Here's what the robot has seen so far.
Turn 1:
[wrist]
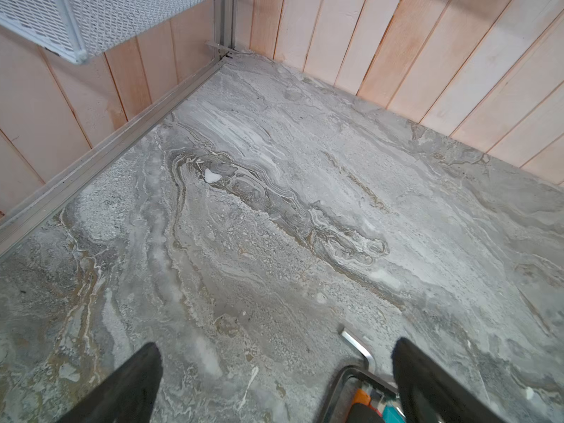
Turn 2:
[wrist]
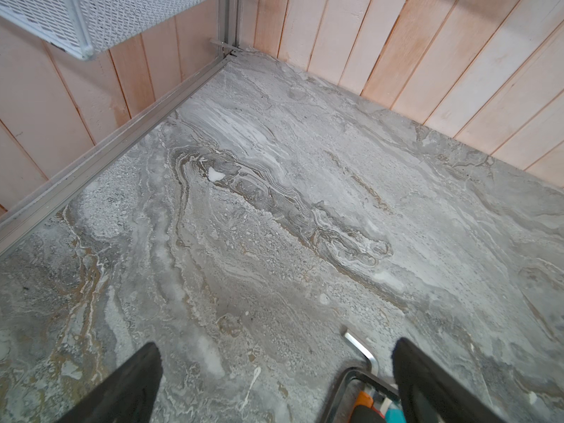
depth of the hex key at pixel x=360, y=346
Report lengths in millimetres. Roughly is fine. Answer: 219
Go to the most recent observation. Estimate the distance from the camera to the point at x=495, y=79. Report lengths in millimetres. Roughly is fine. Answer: 405
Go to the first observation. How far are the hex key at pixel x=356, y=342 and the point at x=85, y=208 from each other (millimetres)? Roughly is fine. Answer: 293
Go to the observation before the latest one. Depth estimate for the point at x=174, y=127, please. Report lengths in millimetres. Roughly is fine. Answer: 321
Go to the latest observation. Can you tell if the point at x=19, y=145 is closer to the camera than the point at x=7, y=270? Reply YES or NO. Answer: NO
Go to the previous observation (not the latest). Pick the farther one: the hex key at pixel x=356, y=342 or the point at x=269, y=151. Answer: point at x=269, y=151
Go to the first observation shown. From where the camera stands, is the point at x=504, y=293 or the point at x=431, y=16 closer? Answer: point at x=504, y=293
